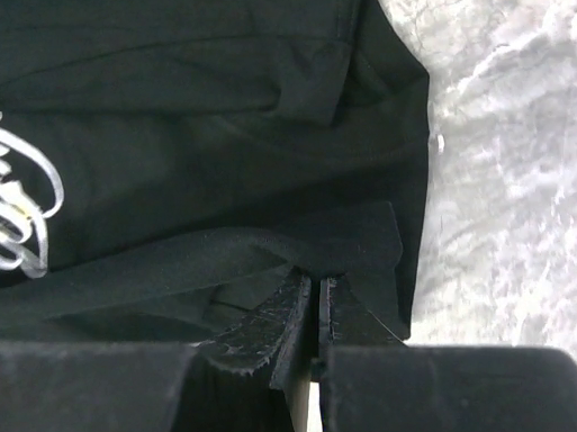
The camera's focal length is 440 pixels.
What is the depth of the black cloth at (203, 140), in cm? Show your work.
Actual span ≈ 21.5 cm
Edge pixels: (27, 140), (426, 140)
Apparent span = 426 − 27 = 399 px
Distance = focal length × actual span / apparent span = 440 × 21.5 / 399 = 23.7 cm
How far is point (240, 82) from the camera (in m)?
0.225
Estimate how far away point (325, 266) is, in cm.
13.3
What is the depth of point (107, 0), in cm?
21.0
